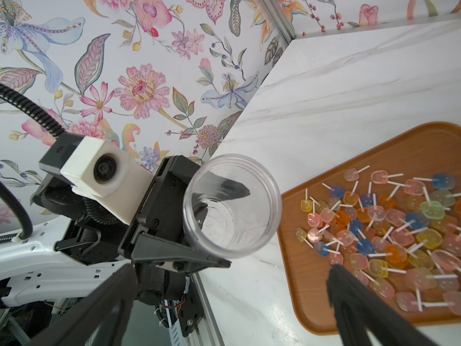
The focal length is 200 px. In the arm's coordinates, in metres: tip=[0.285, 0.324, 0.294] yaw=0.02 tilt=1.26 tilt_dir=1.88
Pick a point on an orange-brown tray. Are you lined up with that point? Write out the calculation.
Orange-brown tray: at (434, 148)
Going straight down, the gripper lands at: (370, 319)
Gap right in the picture ≈ 0.158 m
Gap up in the picture ≈ 0.182 m
Picture right, in the arm's axes = (cos(yaw), sin(yaw)) = (cos(0.02), sin(0.02)) = (1.000, 0.020)
Picture up, in the arm's axes = (-sin(yaw), cos(yaw)) = (-0.020, 1.000)
Move = gap right × picture right + gap up × picture up = 0.158 × (1.000, 0.020) + 0.182 × (-0.020, 1.000) = (0.154, 0.185) m
New position = tip + move = (0.285, 0.324) + (0.154, 0.185) = (0.439, 0.509) m
Length of the move = √(0.154² + 0.185²) = 0.241 m
Lined up (within 0.02 m)? 0.241 ≥ 0.02, so no
